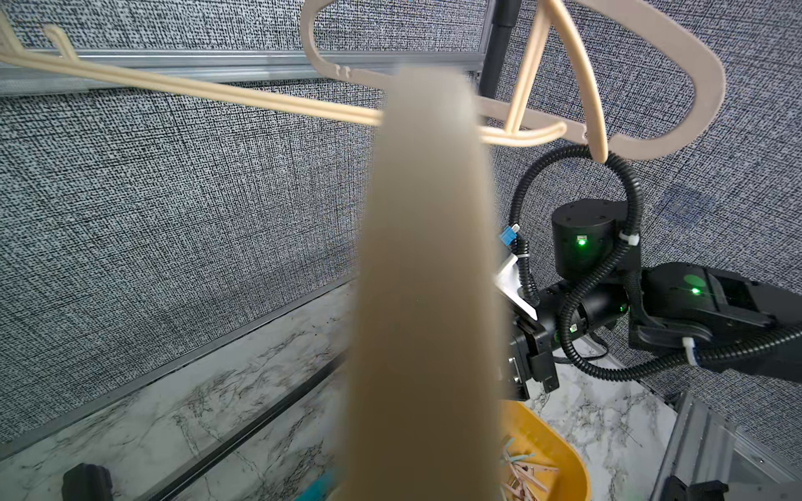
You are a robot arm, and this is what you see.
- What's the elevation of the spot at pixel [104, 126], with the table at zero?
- Measured up from the table, the spot at pixel [104, 126] is at 38.0 centimeters.
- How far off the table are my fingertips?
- The tool tip's height over the table is 44.5 centimeters.
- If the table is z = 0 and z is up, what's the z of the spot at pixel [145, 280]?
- Measured up from the table, the spot at pixel [145, 280] is at 15.9 centimeters.
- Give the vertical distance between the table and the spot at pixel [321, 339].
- The spot at pixel [321, 339] is 0.0 centimeters above the table.
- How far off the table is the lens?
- The camera is 54.5 centimeters above the table.
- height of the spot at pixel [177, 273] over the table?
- Measured up from the table, the spot at pixel [177, 273] is at 15.3 centimeters.
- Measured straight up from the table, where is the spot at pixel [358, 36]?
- The spot at pixel [358, 36] is 48.0 centimeters above the table.
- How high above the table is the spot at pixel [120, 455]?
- The spot at pixel [120, 455] is 0.0 centimeters above the table.
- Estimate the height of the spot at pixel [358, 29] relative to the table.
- The spot at pixel [358, 29] is 48.9 centimeters above the table.
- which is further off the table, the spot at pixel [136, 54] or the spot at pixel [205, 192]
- The one that's higher is the spot at pixel [136, 54].
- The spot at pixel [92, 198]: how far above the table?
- The spot at pixel [92, 198] is 29.7 centimeters above the table.
